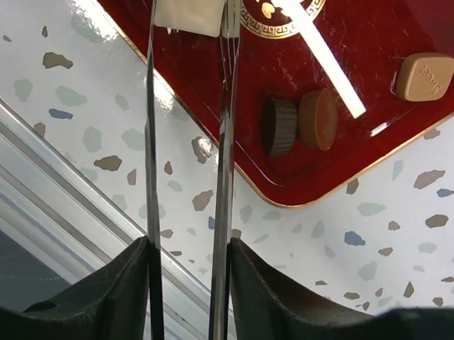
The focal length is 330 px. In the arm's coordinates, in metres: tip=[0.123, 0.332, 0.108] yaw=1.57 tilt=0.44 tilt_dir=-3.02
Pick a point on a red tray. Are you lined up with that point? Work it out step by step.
Red tray: at (371, 35)
Where the gripper would land: (198, 171)
Error right in the picture ≈ 0.101 m
Error up in the picture ≈ 0.088 m
Picture right, in the arm's axes = (cos(yaw), sin(yaw)) = (cos(1.57), sin(1.57)) = (0.001, 1.000)
Picture up, in the arm's axes = (-sin(yaw), cos(yaw)) = (-1.000, 0.001)
Move = error right × picture right + error up × picture up = 0.101 × (0.001, 1.000) + 0.088 × (-1.000, 0.001) = (-0.088, 0.101) m
Target = tip + move = (0.123, 0.332) + (-0.088, 0.101) = (0.035, 0.433) m
Distance to move = √((-0.088)² + 0.101²) = 0.134 m
Lined up (within 0.02 m)? 0.134 ≥ 0.02, so no
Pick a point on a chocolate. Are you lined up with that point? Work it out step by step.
Chocolate: at (318, 110)
Where the gripper would land: (198, 171)
Error right in the picture ≈ 0.071 m
Error up in the picture ≈ 0.048 m
Picture right, in the arm's axes = (cos(yaw), sin(yaw)) = (cos(1.57), sin(1.57)) = (0.001, 1.000)
Picture up, in the arm's axes = (-sin(yaw), cos(yaw)) = (-1.000, 0.001)
Move = error right × picture right + error up × picture up = 0.071 × (0.001, 1.000) + 0.048 × (-1.000, 0.001) = (-0.048, 0.071) m
Target = tip + move = (0.123, 0.332) + (-0.048, 0.071) = (0.075, 0.403) m
Distance to move = √((-0.048)² + 0.071²) = 0.086 m
Lined up (within 0.02 m)? 0.086 ≥ 0.02, so no
